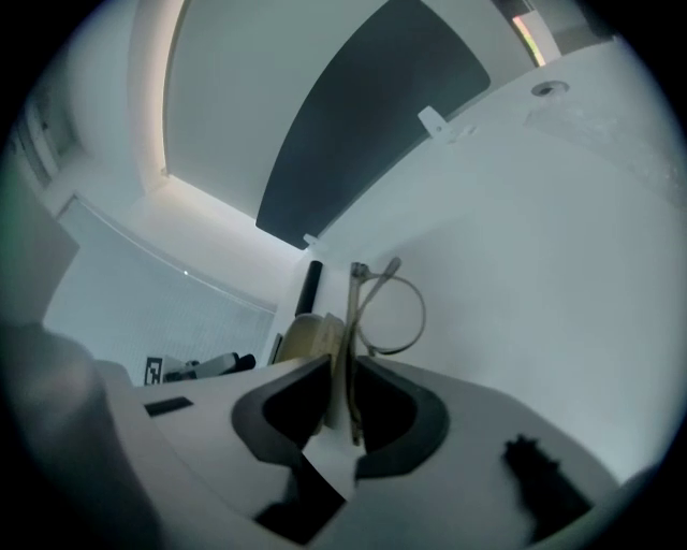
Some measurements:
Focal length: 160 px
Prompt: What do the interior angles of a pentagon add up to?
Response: The interior angles of a pentagon add up to 540 degrees.

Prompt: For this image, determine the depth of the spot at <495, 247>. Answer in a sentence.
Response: It's roughly 114 mm from the lens.

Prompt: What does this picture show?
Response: A fisheye view of a robot gripper with dark fingers at a pair of thin-framed glasses over a white tabletop.

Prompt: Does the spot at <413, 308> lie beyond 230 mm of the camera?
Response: No

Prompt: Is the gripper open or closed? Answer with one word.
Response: Closed

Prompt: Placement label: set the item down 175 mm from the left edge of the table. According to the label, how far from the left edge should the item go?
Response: 175 mm

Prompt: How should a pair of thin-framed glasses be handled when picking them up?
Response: Grip them gently by the frame and avoid pressing on or touching the lenses.

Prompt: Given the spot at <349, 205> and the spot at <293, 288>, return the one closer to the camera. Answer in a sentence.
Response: That would be the spot at <349, 205>.

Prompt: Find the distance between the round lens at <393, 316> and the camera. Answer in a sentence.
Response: It's 186 mm away.

